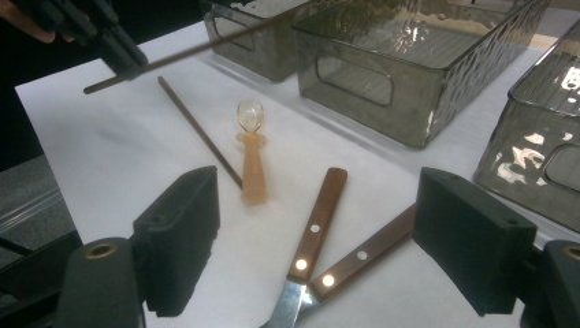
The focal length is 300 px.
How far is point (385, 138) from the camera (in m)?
0.273
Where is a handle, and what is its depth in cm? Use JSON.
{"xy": [315, 233], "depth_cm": 19.8}
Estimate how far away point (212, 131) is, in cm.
30.5
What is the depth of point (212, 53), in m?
0.438
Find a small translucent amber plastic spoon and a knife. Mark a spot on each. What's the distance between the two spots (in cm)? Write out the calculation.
Small translucent amber plastic spoon: at (252, 175), depth ≈ 24.4 cm
Knife: at (285, 315), depth ≈ 16.6 cm
Difference in the image plane ≈ 8.0 cm
Depth difference = 24.4 - 16.6 = 7.8 cm
Total distance = √(difference in the image plane² + depth difference²) = √(8.0² + 7.8²) = 11.2 cm
